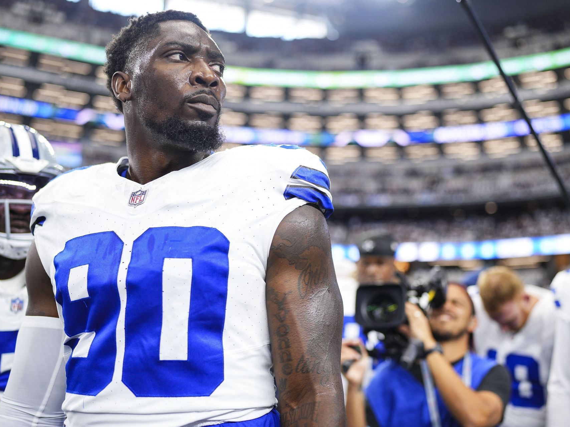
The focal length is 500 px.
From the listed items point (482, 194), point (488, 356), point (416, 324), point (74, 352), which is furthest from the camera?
point (482, 194)

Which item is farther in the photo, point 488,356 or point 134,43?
point 488,356

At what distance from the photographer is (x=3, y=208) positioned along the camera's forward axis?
84.7 inches

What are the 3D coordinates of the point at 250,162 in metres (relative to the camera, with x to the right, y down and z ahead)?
(-0.10, -0.14, 1.41)

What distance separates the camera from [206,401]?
1.13 meters

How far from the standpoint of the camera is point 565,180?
27.9 m

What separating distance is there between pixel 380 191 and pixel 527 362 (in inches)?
1118

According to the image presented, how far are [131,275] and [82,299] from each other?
194 millimetres

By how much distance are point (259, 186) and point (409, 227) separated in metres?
30.9

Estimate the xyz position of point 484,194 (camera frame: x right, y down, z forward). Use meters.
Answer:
(11.75, -1.14, 29.25)

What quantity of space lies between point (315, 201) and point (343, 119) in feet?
104

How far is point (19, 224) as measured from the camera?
84.9 inches

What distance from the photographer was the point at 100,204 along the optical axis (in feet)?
4.82

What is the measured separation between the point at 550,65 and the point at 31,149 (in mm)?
32853

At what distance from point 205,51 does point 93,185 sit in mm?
554

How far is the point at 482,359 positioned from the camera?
2826mm

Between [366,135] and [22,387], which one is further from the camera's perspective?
[366,135]

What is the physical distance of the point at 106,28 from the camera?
28720 millimetres

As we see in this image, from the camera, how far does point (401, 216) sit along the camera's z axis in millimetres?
32144

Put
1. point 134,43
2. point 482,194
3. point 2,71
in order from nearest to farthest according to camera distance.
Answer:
point 134,43, point 2,71, point 482,194

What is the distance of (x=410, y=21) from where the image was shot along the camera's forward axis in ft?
113

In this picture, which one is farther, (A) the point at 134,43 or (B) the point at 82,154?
(B) the point at 82,154

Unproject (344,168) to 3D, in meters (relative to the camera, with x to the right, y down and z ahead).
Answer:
(3.84, -2.94, 32.15)
